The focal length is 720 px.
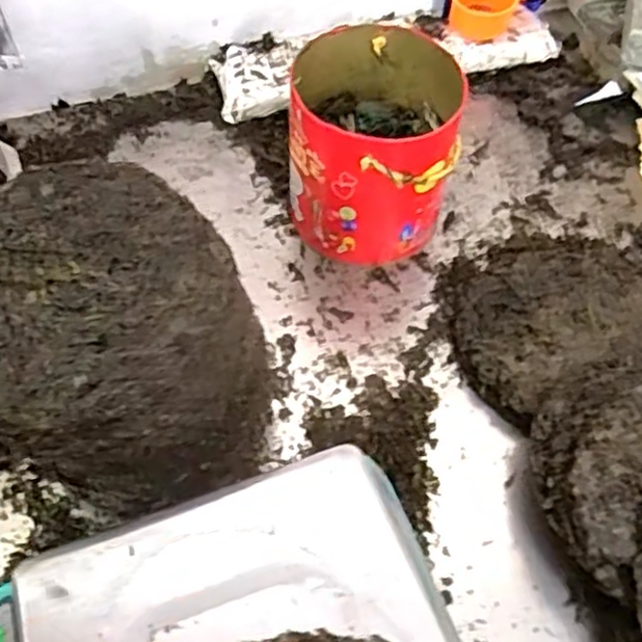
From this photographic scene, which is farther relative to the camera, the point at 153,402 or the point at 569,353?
the point at 569,353

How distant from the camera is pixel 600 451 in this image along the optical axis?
0.591m

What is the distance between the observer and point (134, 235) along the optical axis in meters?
0.479

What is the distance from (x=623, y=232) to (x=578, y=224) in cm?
4.6

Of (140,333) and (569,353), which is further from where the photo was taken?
(569,353)

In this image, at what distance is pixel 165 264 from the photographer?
46.2 cm

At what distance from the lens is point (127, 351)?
0.425m

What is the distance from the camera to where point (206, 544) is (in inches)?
17.86

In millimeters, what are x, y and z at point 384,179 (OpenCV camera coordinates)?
(55, -131, 657)

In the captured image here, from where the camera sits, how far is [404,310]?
2.463 ft

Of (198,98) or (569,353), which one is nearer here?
(569,353)

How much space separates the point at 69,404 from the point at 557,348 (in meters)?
0.463

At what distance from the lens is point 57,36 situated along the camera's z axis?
84.8 cm

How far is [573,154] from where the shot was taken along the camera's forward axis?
0.875 m

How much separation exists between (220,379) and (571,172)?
1.833 ft

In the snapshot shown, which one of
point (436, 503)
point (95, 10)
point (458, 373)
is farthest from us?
point (95, 10)

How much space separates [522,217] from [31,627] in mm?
633

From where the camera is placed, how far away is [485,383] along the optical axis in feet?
2.242

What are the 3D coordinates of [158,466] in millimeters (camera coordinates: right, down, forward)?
(-122, 105, 526)

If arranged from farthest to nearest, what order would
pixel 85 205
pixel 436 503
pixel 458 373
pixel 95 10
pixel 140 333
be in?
pixel 95 10 > pixel 458 373 > pixel 436 503 > pixel 85 205 > pixel 140 333

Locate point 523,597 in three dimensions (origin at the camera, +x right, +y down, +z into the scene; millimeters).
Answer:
(155, 216, 610)

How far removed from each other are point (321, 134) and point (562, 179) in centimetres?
34.1

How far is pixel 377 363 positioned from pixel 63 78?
0.547 m
